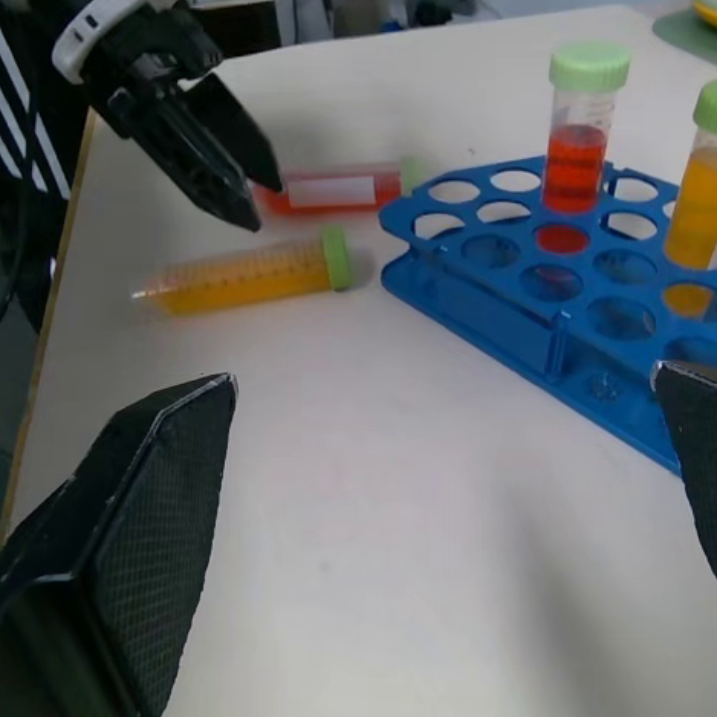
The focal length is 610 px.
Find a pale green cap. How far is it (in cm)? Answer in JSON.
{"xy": [584, 66], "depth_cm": 26.4}
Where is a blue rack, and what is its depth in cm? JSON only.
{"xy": [557, 292], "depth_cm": 27.4}
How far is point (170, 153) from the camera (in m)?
0.282
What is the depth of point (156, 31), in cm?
26.4
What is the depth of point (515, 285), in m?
0.270
